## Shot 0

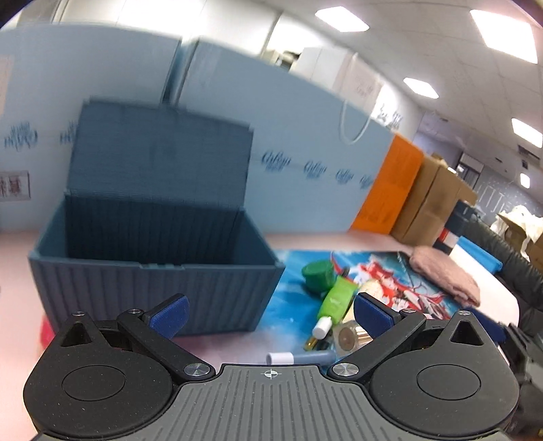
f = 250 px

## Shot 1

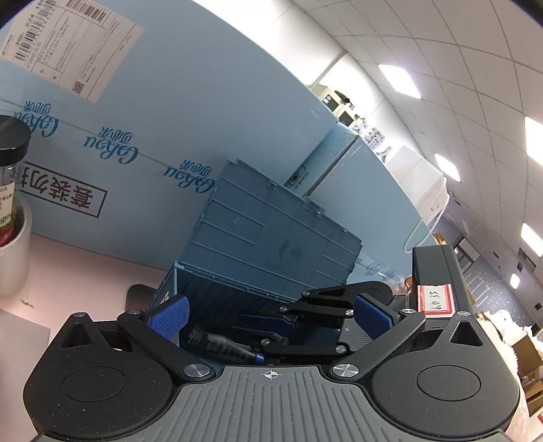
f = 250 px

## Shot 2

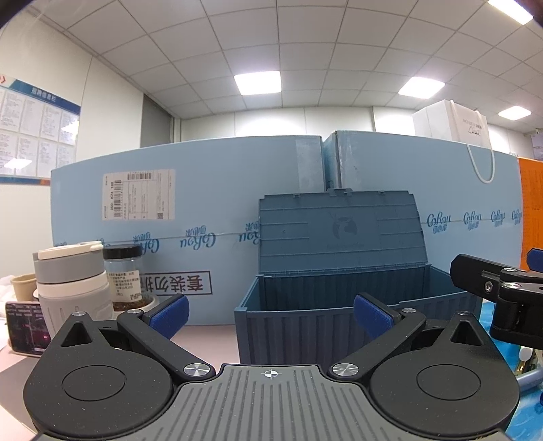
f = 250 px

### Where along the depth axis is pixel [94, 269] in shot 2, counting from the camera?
18.4cm

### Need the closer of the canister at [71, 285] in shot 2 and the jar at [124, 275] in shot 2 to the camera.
the canister

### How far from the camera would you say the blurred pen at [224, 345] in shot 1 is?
24.5cm

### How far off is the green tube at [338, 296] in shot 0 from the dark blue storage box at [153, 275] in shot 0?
23.8cm

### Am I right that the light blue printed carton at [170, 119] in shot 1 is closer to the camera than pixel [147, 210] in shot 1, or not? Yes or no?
yes

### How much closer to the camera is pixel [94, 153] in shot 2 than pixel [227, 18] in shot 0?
71.5cm

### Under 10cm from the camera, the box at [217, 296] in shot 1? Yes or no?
no

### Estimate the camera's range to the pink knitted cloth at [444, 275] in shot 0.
51.1cm

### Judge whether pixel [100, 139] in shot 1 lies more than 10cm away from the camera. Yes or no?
yes

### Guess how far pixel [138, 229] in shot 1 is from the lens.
25.1cm

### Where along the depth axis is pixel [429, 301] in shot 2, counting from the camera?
16.1cm

